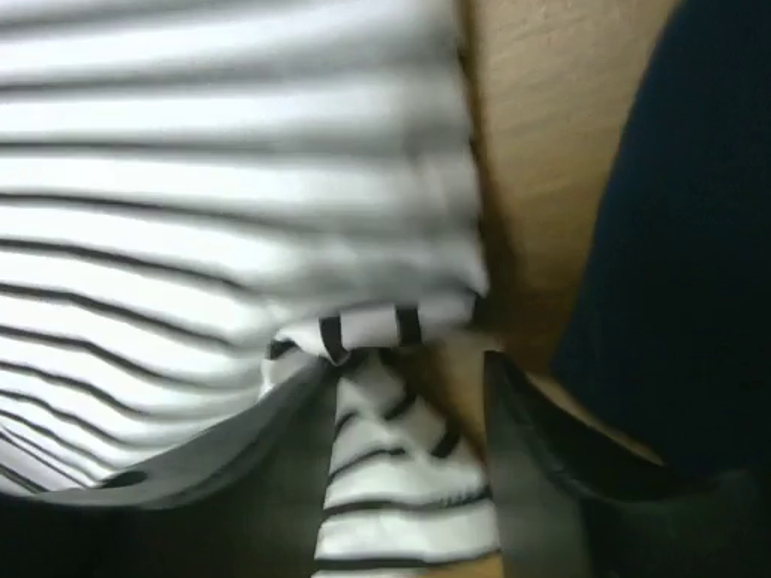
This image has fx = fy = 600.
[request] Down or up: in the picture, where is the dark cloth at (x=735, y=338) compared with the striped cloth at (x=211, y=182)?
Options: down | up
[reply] down
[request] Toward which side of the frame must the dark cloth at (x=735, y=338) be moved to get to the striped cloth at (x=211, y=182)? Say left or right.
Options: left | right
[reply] left
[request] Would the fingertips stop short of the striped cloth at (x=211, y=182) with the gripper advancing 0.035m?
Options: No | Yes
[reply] Yes
